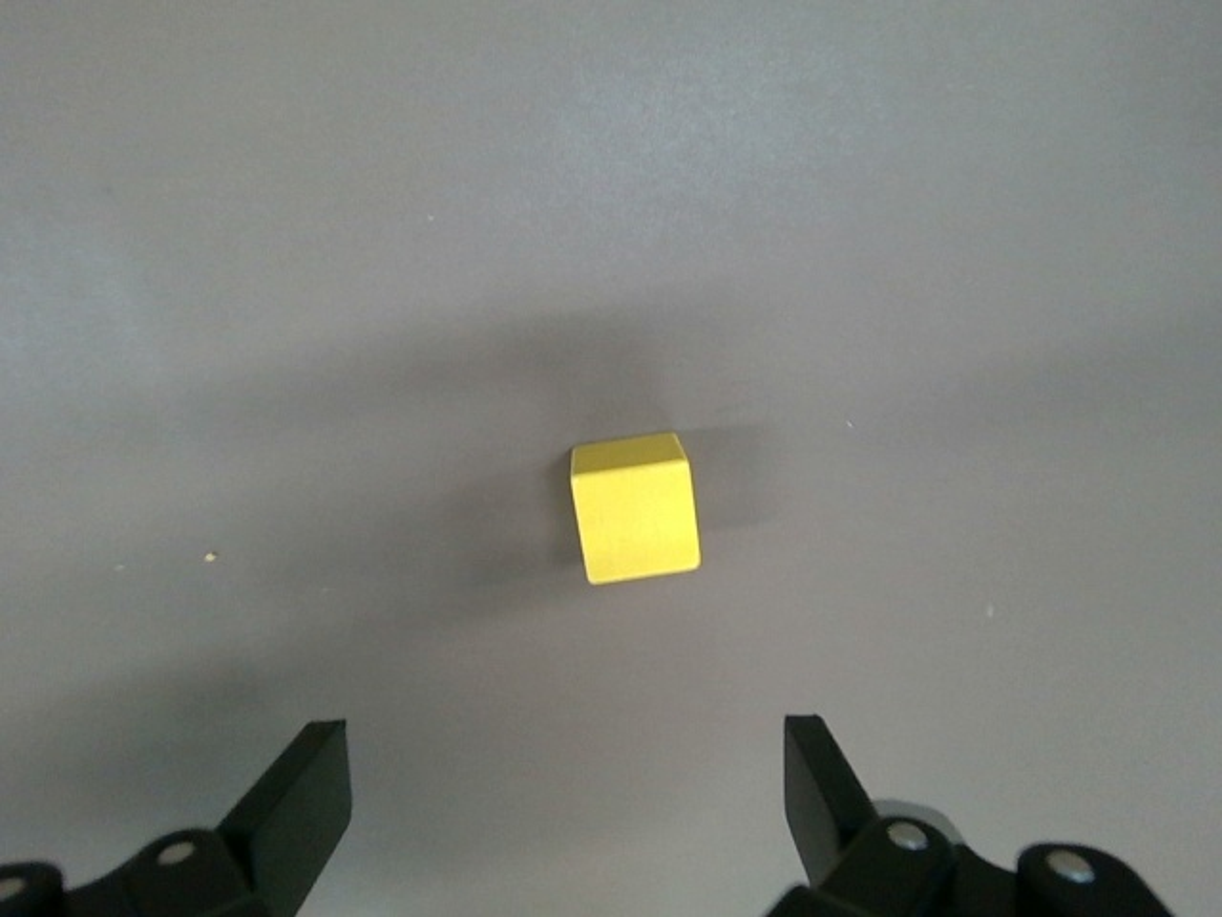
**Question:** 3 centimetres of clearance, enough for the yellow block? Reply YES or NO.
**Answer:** NO

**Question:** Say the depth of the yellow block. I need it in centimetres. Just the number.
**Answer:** 30.5

